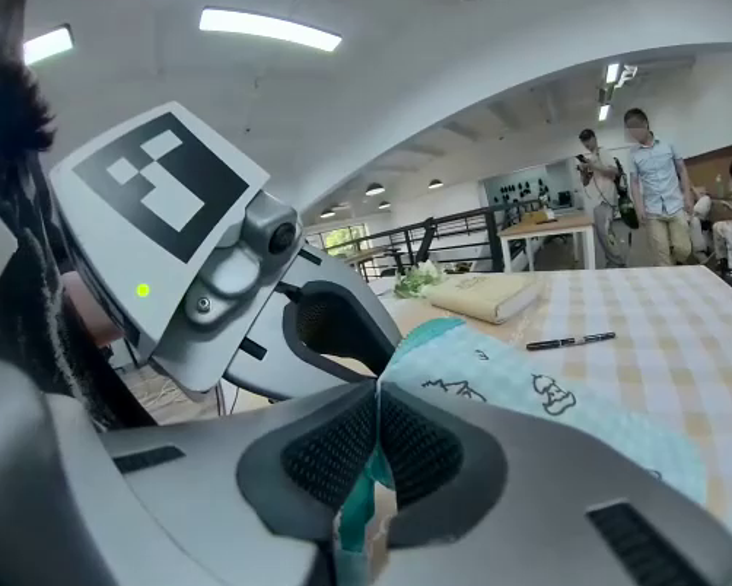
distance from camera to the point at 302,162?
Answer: 4.486 metres
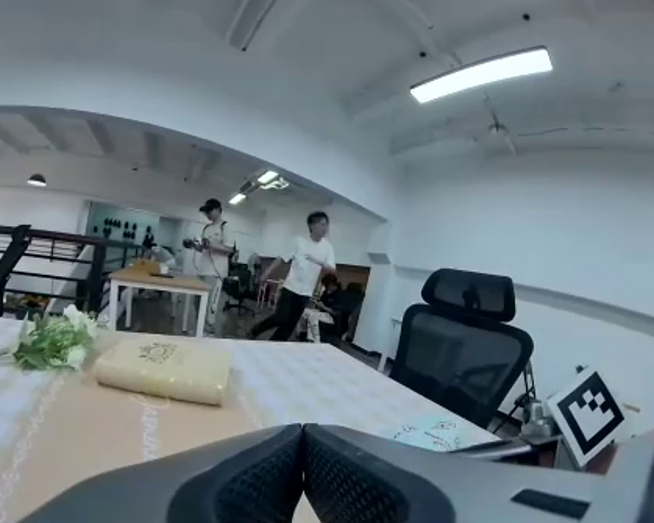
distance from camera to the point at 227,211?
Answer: 5.165 metres
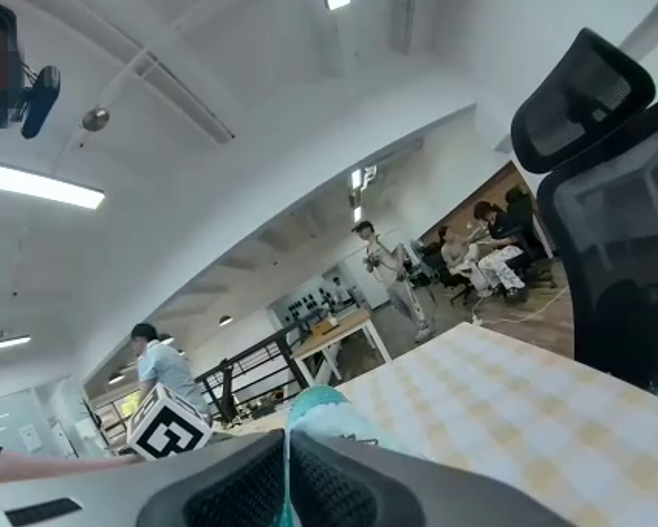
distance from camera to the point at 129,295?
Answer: 2.825 metres
